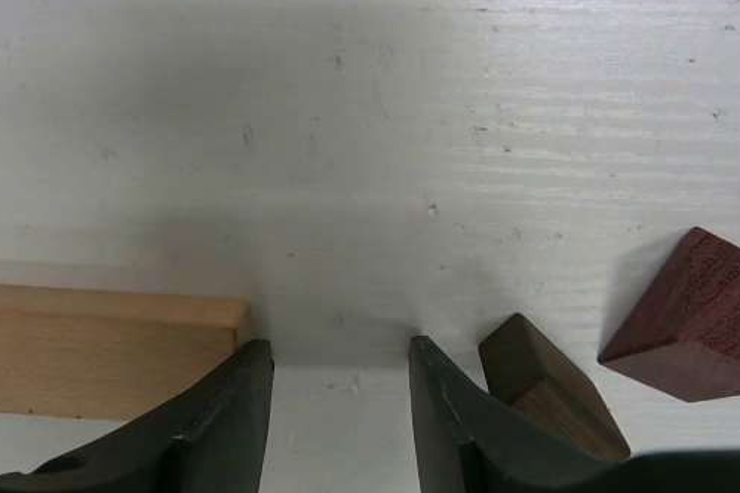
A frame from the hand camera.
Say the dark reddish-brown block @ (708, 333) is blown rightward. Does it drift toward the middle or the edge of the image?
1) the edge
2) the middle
1
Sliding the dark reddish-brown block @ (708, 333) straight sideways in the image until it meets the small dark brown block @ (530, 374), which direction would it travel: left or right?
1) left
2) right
1
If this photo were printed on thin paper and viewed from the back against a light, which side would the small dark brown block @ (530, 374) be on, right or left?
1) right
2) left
2
